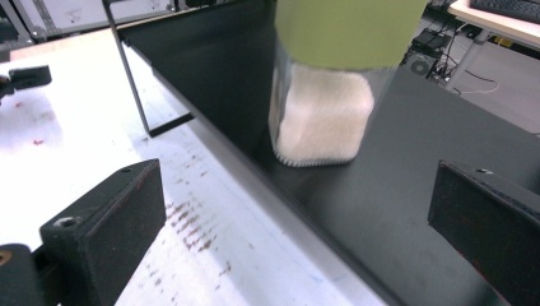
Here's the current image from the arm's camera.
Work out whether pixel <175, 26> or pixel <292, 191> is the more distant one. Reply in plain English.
In this photo, of pixel <175, 26> and pixel <292, 191>, the more distant one is pixel <175, 26>.

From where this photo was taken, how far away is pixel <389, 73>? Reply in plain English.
The depth of pixel <389, 73> is 14.5 centimetres.

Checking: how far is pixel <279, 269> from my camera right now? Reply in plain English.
From the look of it, pixel <279, 269> is 28.0 centimetres from the camera.

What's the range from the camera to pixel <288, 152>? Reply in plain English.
The picture puts pixel <288, 152> at a depth of 17.5 centimetres.

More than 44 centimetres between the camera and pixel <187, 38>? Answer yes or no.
No.

